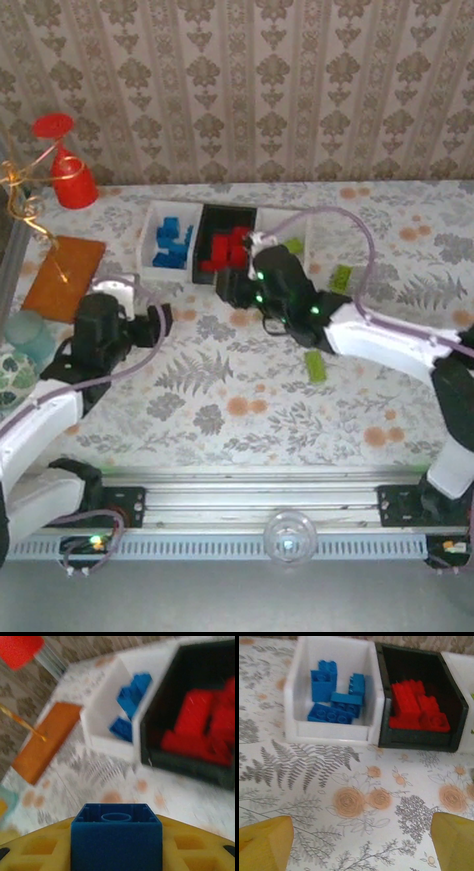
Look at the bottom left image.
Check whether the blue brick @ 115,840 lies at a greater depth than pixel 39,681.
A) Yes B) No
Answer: B)
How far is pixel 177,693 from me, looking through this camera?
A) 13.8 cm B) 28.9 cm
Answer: B)
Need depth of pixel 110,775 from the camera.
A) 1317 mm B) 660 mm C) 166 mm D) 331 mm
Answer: D)
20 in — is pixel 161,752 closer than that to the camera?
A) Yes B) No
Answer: A)
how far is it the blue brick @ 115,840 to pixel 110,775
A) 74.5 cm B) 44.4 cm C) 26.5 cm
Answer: C)
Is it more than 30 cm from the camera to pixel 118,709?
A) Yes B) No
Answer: A)
